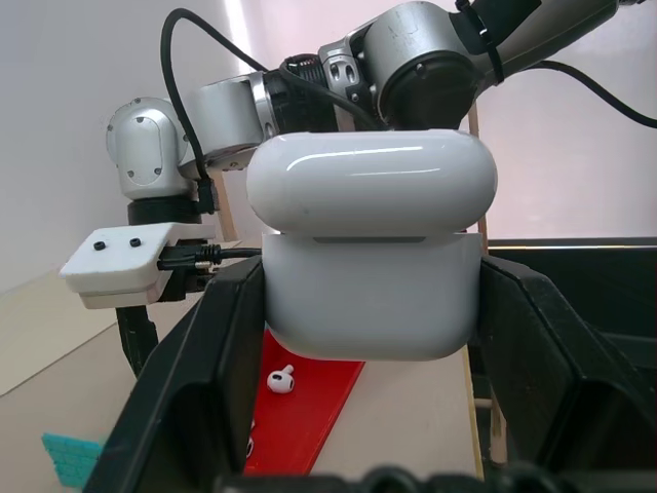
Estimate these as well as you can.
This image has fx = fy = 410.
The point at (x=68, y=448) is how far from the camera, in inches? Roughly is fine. The camera is 9 inches from the point at (x=68, y=448).
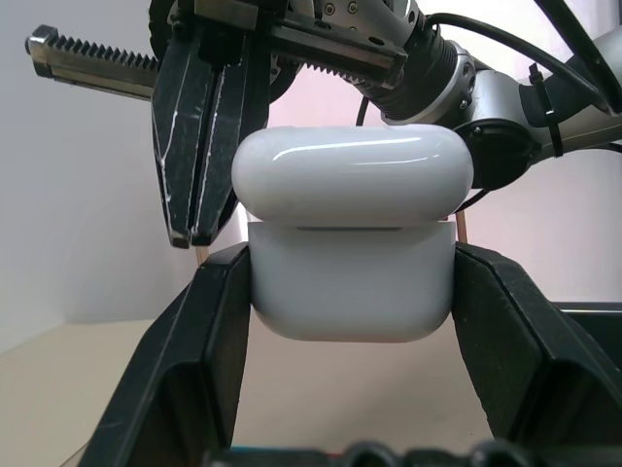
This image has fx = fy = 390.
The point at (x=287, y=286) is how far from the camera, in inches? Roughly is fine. The camera is 4 inches from the point at (x=287, y=286).
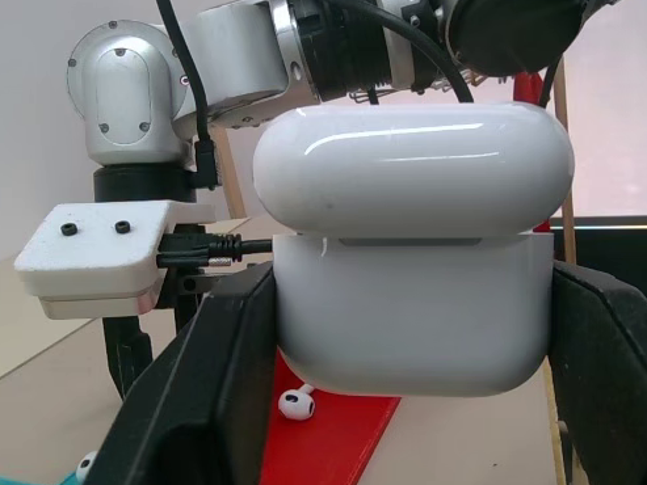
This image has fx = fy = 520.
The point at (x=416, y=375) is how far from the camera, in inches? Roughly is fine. The camera is 3 inches from the point at (x=416, y=375).
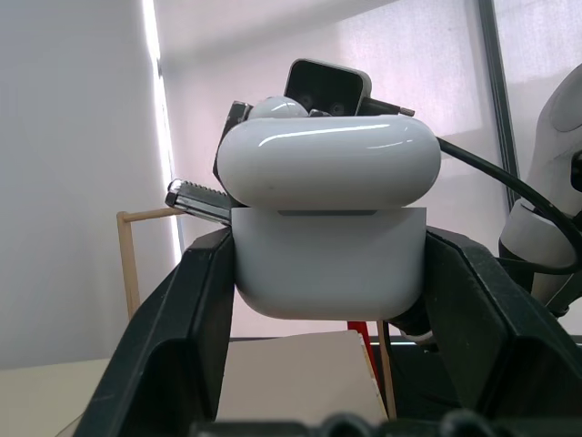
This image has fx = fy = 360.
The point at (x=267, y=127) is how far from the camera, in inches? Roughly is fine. The camera is 3 inches from the point at (x=267, y=127).
